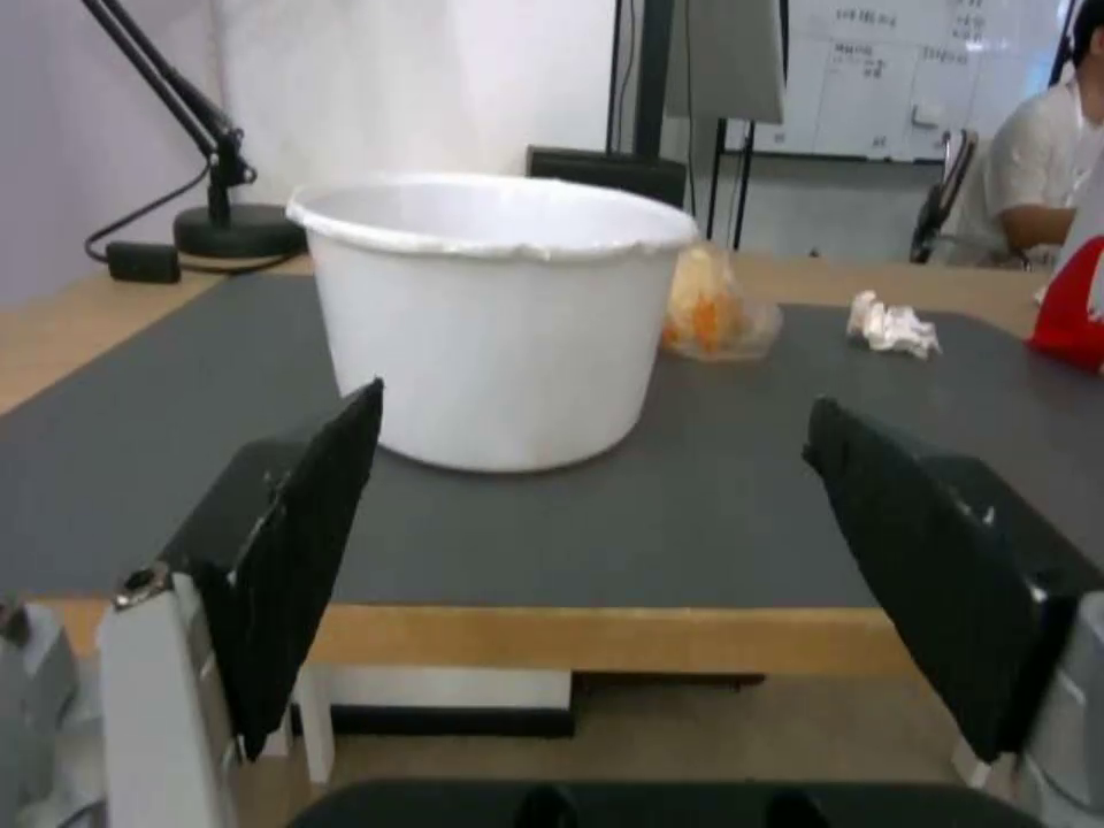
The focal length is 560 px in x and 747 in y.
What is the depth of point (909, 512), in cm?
9.2
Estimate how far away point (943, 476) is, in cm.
8.7
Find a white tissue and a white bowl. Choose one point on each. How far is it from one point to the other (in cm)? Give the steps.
White tissue: pixel (891, 329), depth ~ 47.5 cm
White bowl: pixel (504, 300), depth ~ 24.0 cm
Offset across the image ~ 31.4 cm
Depth offset = 47.5 - 24.0 = 23.5 cm
Straight-line distance = sqrt(offset across the image**2 + depth offset**2) = sqrt(31.4**2 + 23.5**2) = 39.2 cm
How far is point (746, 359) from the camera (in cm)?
44.1
